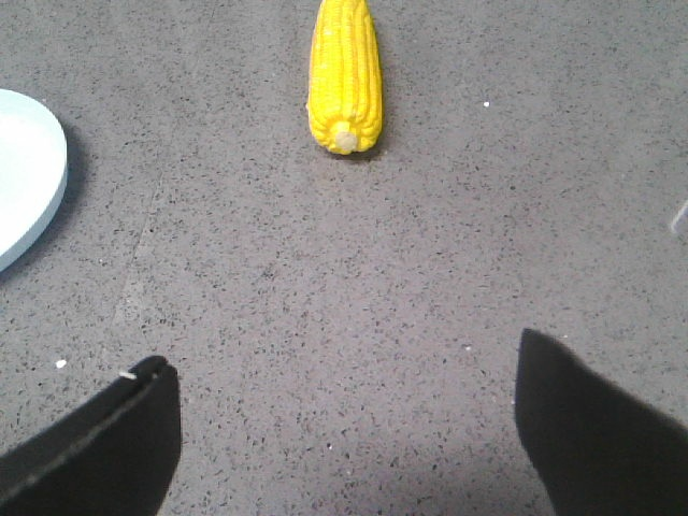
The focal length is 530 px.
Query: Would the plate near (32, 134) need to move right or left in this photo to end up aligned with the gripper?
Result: right
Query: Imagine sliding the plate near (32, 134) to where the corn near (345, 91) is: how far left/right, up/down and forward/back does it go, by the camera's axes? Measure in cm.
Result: 21.9 cm right / 2.1 cm up / 3.5 cm back
